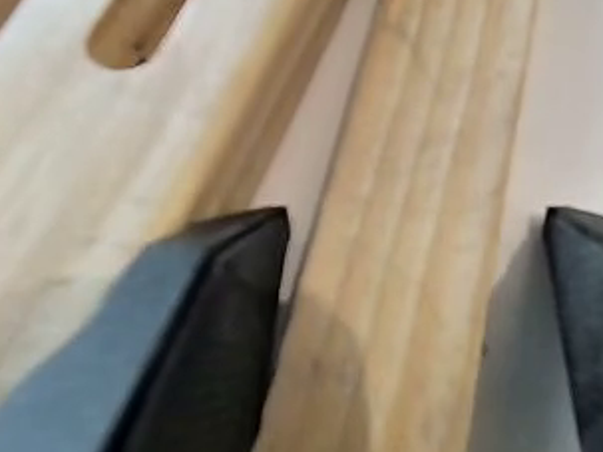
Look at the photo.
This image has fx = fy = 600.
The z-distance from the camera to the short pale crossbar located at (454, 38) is 10.0 cm.
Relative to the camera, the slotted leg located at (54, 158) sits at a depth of 9.2 cm.
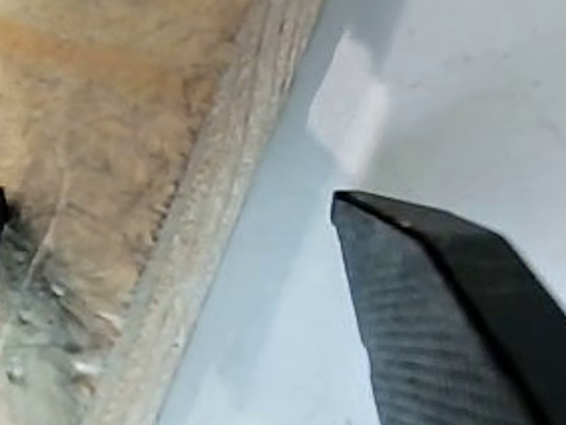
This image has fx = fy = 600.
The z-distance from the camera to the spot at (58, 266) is 8.8 cm.
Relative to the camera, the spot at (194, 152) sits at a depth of 9.3 cm.
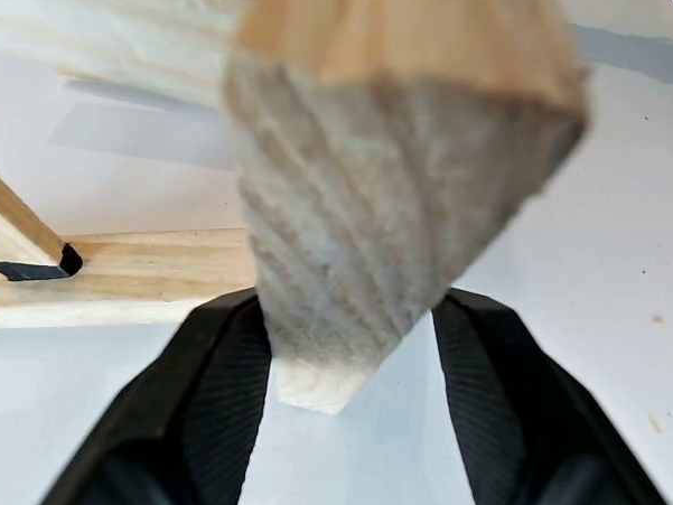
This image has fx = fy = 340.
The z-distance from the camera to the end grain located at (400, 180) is 5.0 cm.
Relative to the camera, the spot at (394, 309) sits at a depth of 6.8 cm.
